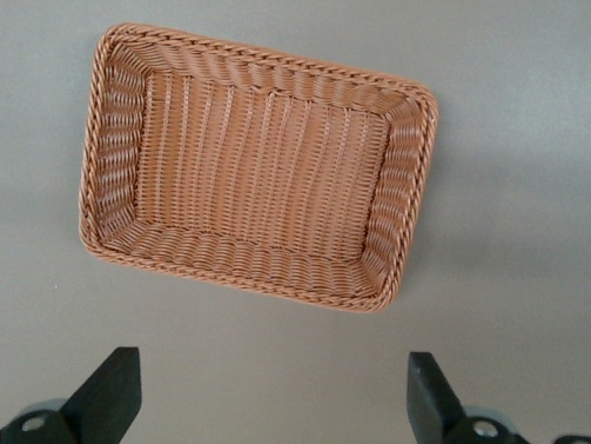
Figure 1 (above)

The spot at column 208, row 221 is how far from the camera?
53.8 cm
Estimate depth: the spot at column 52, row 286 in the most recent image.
56.7 cm
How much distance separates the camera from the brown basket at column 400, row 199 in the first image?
48.2 cm
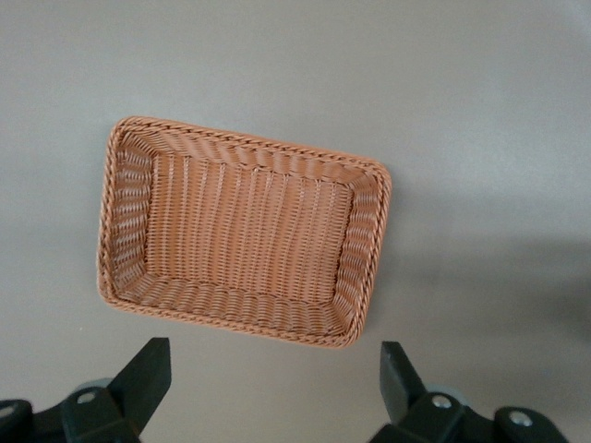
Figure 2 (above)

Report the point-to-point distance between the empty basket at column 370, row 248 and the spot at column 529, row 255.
24.8 cm
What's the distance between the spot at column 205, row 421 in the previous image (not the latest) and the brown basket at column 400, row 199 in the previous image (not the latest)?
38.2 cm
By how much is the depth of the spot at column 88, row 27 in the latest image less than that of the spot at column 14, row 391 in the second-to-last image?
13.8 cm
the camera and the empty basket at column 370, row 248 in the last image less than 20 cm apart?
no
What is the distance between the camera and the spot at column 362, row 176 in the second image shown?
45.0 cm
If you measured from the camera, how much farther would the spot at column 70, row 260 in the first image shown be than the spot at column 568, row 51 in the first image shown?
7.5 cm
